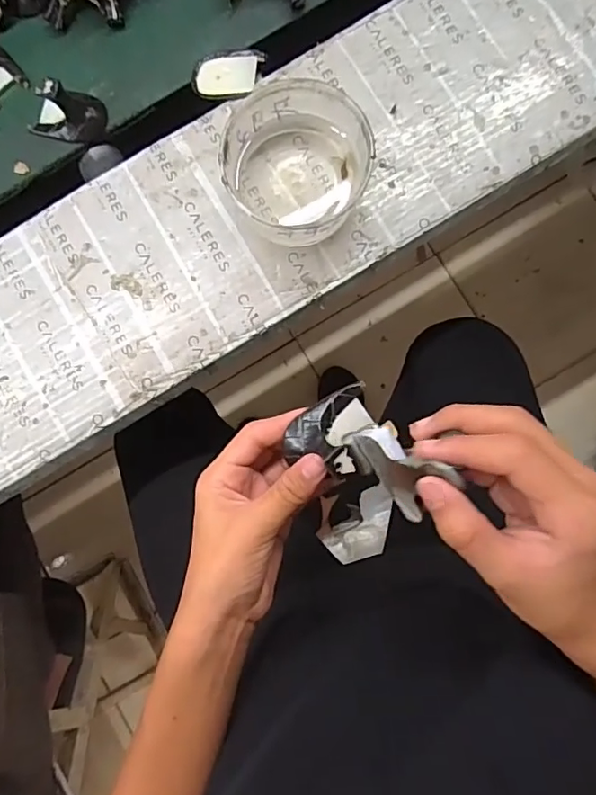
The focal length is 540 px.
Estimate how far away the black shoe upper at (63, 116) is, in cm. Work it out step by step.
Endpoints: (36, 94), (107, 112)
True size ~ 6.6 cm
Apparent size = sqrt((107 - 36)**2 + (112 - 94)**2) = 73 px
Distance = focal length * true size / apparent size = 540 * 6.6 / 73 = 48.8 cm
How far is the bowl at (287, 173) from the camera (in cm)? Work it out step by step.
Endpoints: (298, 77), (298, 247)
True size ~ 13.9 cm
Apparent size = 247 - 77 = 170 px
Distance = focal length * true size / apparent size = 540 * 13.9 / 170 = 44.2 cm
